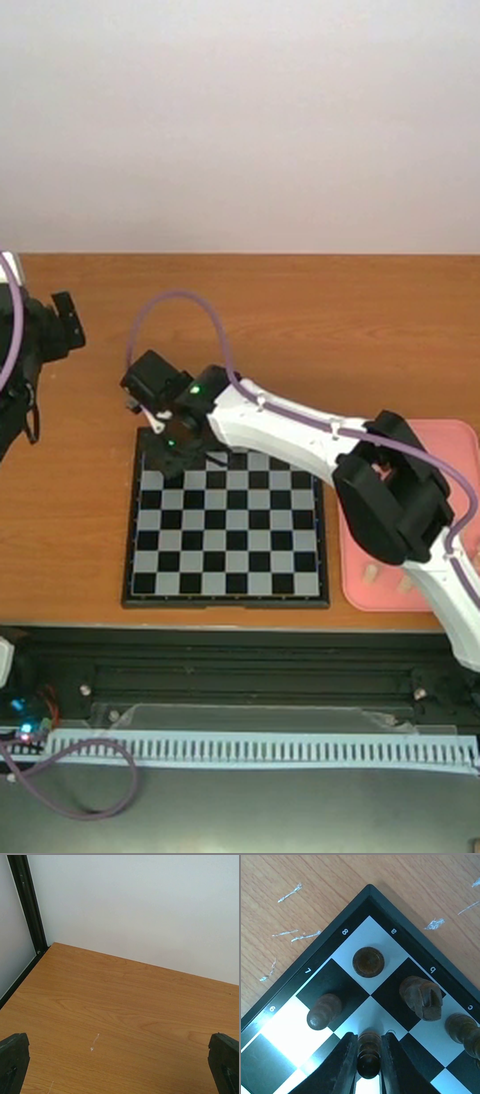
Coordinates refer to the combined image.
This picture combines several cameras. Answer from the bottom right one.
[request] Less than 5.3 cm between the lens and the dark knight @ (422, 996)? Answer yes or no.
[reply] no
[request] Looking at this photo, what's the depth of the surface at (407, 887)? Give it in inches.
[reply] 4.9 in
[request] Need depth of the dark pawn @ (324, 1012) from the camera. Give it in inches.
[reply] 3.6 in
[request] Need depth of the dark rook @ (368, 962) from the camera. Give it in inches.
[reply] 3.3 in
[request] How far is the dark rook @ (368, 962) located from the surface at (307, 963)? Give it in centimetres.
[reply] 4.7 cm
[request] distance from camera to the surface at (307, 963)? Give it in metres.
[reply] 0.116 m
